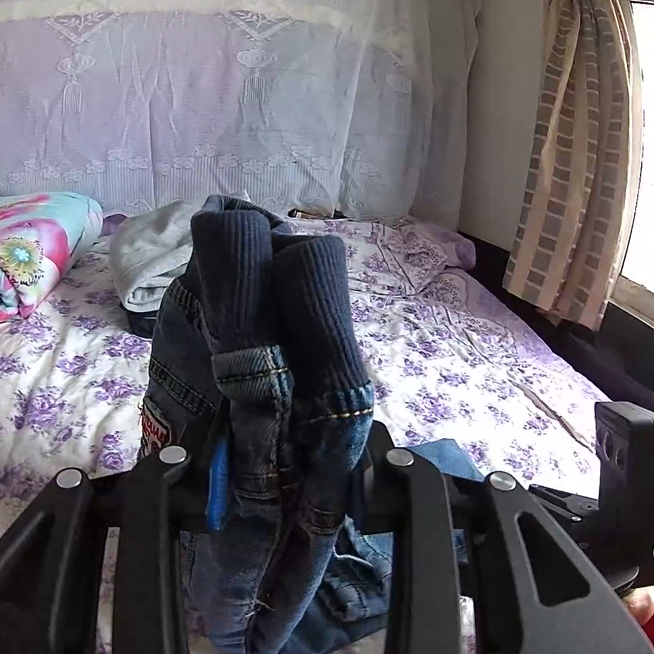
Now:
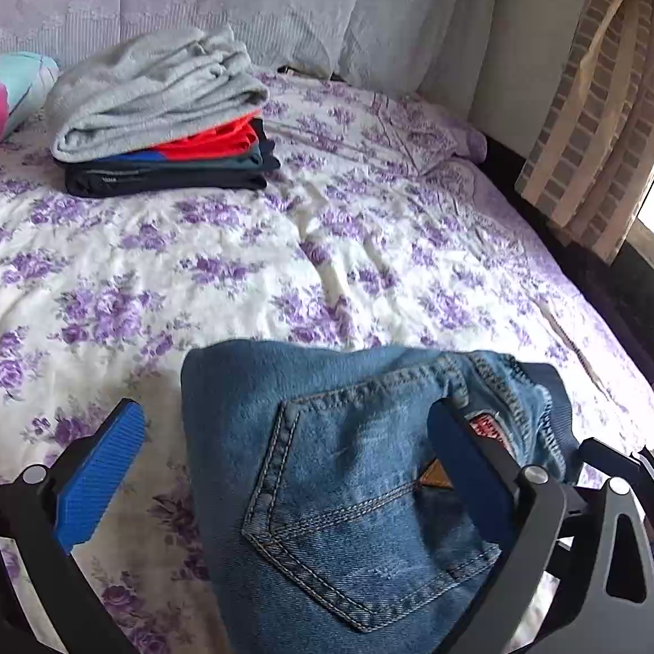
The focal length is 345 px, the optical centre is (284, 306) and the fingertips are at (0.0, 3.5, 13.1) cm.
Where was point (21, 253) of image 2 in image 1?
[106, 379]
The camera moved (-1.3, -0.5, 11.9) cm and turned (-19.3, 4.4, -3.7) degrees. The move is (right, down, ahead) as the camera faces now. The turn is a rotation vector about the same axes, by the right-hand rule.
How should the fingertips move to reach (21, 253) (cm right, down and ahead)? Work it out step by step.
In image 1: (106, 379)
Lens distortion: too large to triangulate
Estimated depth ~ 22.8 cm
Right of the camera ~ -22.4 cm
Down from the camera ~ -4.5 cm
Offset = (right, down, depth) - fingertips = (-22.4, -4.5, 22.8) - (0.0, 3.5, 13.1) = (-22.4, -8.0, 9.7) cm
Between the fingers? no
